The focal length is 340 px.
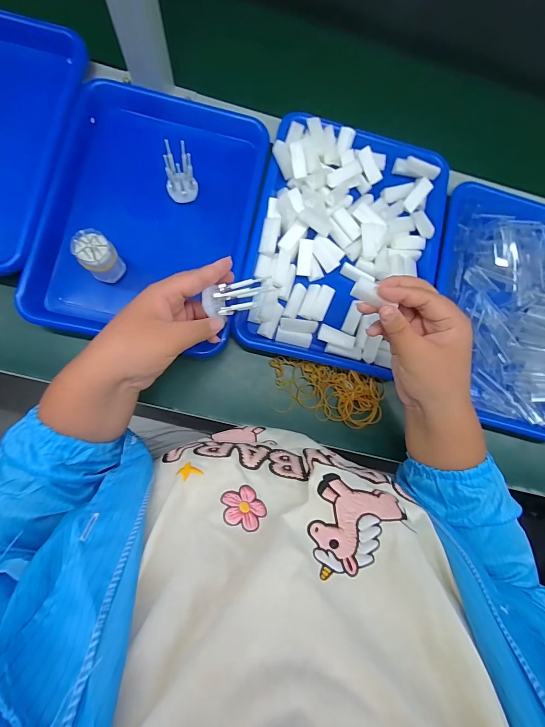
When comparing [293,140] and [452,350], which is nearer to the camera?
[452,350]

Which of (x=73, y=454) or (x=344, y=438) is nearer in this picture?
(x=73, y=454)

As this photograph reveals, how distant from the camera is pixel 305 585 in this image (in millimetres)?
206

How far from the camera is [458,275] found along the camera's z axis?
18.28 inches

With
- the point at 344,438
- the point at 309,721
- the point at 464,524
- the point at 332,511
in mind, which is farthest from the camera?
the point at 344,438

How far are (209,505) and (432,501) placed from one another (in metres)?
0.250

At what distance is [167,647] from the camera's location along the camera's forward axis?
171 mm

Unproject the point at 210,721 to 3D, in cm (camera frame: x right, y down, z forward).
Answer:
(-2.7, 15.4, 14.6)

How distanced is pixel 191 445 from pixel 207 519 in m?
0.093

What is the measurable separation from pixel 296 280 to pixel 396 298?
0.166 meters

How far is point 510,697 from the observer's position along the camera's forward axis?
0.168 m

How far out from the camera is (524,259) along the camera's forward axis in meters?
0.461

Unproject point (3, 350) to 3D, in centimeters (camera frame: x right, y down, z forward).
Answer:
(-33.9, -1.6, 42.6)

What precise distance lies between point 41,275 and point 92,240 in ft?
0.315

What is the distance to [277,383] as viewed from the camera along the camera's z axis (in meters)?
0.444

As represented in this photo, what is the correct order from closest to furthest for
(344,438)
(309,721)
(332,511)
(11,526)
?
(309,721) < (332,511) < (11,526) < (344,438)

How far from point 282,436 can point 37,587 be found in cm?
26.1

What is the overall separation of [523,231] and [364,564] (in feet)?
1.671

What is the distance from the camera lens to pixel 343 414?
1.445 feet

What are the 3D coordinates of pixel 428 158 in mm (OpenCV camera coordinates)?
(219, -288, 474)

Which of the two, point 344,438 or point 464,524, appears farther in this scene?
point 344,438

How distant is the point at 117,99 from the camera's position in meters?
0.444

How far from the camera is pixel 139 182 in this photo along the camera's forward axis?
48.6cm
